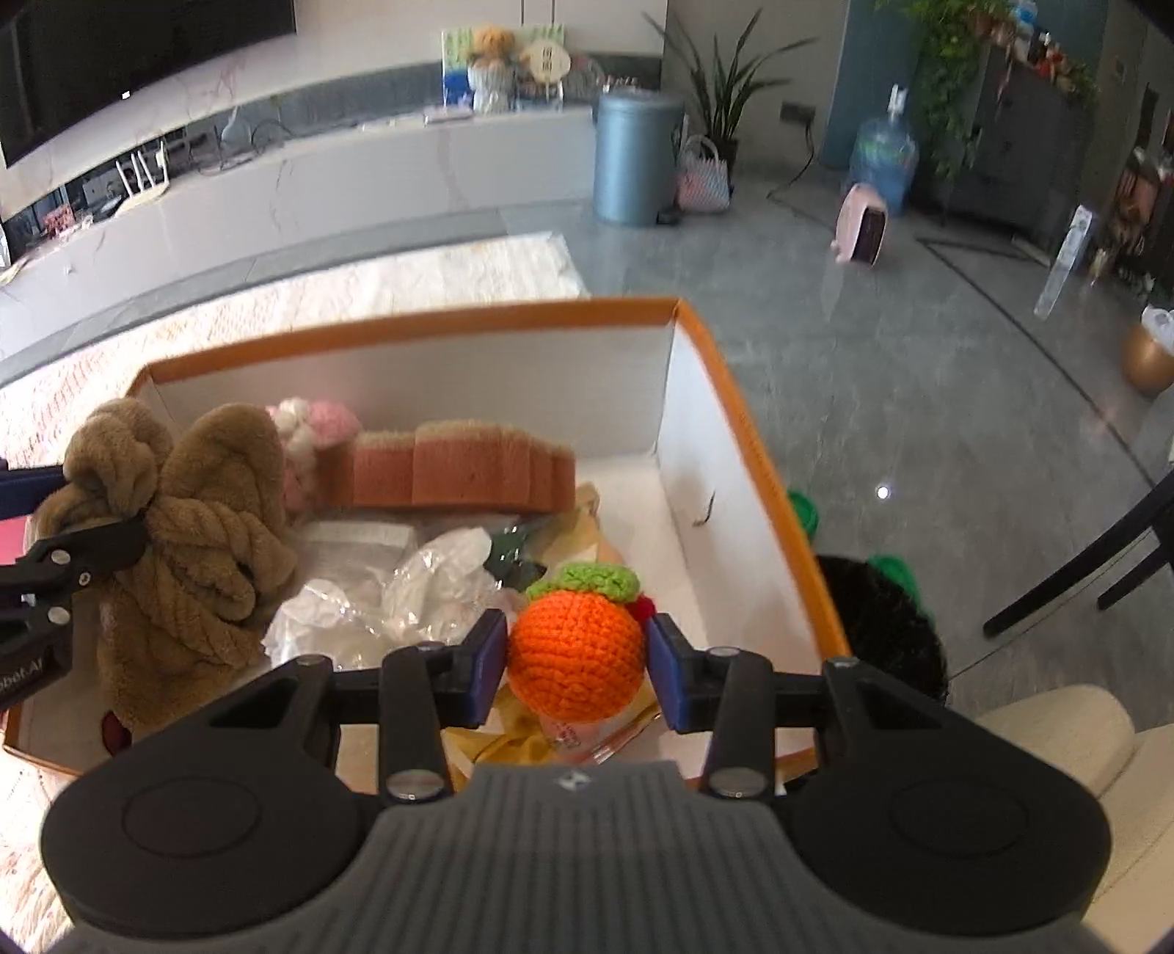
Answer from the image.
Jaw opening for the orange crocheted fruit?
Around 3.1 cm, I'd say.

Tell me the distance from the viewpoint to the brown plush toy at (x=185, y=617).
Somewhere near 16.2 cm.

depth of the orange crocheted fruit
About 11.8 cm from the camera.

